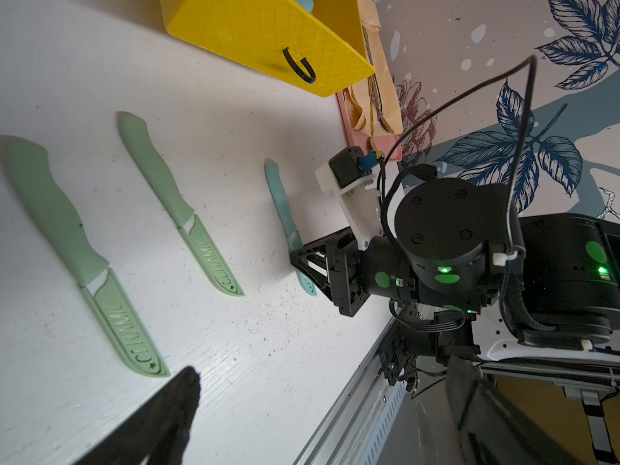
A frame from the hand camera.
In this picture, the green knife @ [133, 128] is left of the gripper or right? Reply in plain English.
In the photo, the green knife @ [133, 128] is found to the left of the gripper.
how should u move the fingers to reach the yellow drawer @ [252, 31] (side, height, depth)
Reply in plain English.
The end effector reaches the yellow drawer @ [252, 31] with its fingertips after moving 50 millimetres left, 120 millimetres up and 158 millimetres forward.
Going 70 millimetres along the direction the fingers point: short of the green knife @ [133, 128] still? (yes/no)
Yes.
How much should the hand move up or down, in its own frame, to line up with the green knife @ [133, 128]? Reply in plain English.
Viewed through the wrist-mounted camera, the green knife @ [133, 128] is displaced vertically from the gripper's boresight by 60 millimetres up.
